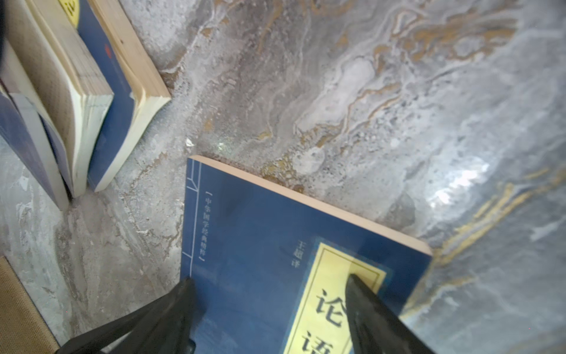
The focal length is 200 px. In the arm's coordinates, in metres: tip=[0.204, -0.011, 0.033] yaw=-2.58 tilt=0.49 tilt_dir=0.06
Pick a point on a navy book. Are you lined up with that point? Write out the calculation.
Navy book: pixel (274, 248)
Where the gripper would land: (287, 265)
Gap right in the picture ≈ -0.008 m
Gap up in the picture ≈ 0.008 m
Picture right, in the arm's axes = (cos(yaw), sin(yaw)) = (cos(-2.58), sin(-2.58)) = (-0.846, -0.533)
Picture up, in the arm's axes = (-sin(yaw), cos(yaw)) = (0.533, -0.846)
Move = gap right × picture right + gap up × picture up = -0.008 × (-0.846, -0.533) + 0.008 × (0.533, -0.846) = (0.011, -0.003) m
Target = tip + move = (0.204, -0.011) + (0.011, -0.003) = (0.215, -0.014) m
Distance to move = √(0.011² + (-0.003)²) = 0.011 m
Lined up (within 0.02 m)? 0.011 < 0.02, so yes
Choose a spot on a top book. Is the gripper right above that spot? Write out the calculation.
Top book: pixel (99, 20)
Where the gripper would land: (287, 265)
Gap right in the picture ≈ -0.124 m
Gap up in the picture ≈ 0.129 m
Picture right, in the arm's axes = (cos(yaw), sin(yaw)) = (cos(-2.58), sin(-2.58)) = (-0.846, -0.533)
Picture up, in the arm's axes = (-sin(yaw), cos(yaw)) = (0.533, -0.846)
Move = gap right × picture right + gap up × picture up = -0.124 × (-0.846, -0.533) + 0.129 × (0.533, -0.846) = (0.174, -0.043) m
Target = tip + move = (0.204, -0.011) + (0.174, -0.043) = (0.378, -0.054) m
Distance to move = √(0.174² + (-0.043)²) = 0.179 m
Lined up (within 0.02 m)? 0.179 ≥ 0.02, so no
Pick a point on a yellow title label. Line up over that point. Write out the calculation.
Yellow title label: pixel (319, 334)
Where the gripper would land: (287, 265)
Gap right in the picture ≈ 0.020 m
Gap up in the picture ≈ -0.035 m
Picture right, in the arm's axes = (cos(yaw), sin(yaw)) = (cos(-2.58), sin(-2.58)) = (-0.846, -0.533)
Picture up, in the arm's axes = (-sin(yaw), cos(yaw)) = (0.533, -0.846)
Move = gap right × picture right + gap up × picture up = 0.020 × (-0.846, -0.533) + (-0.035) × (0.533, -0.846) = (-0.036, 0.019) m
Target = tip + move = (0.204, -0.011) + (-0.036, 0.019) = (0.168, 0.008) m
Distance to move = √((-0.036)² + 0.019²) = 0.041 m
Lined up to begin with (within 0.02 m)? 0.041 ≥ 0.02, so no
